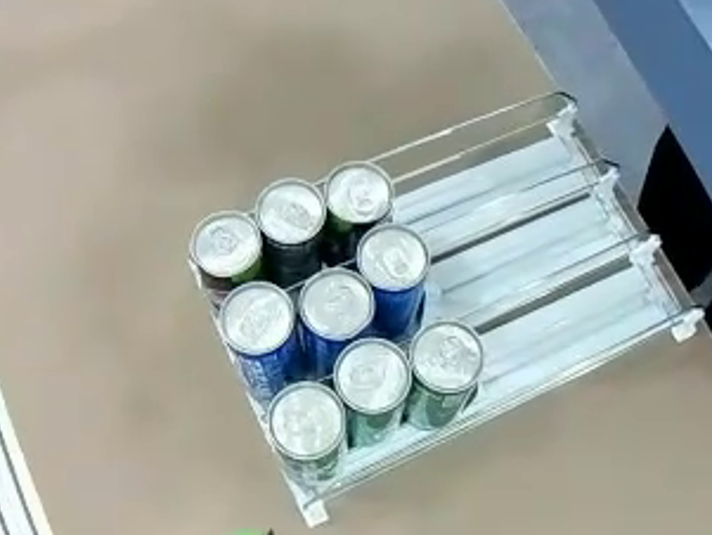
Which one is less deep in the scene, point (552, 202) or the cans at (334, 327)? cans at (334, 327)
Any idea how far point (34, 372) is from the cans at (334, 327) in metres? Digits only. 0.303
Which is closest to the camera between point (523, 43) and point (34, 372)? point (34, 372)
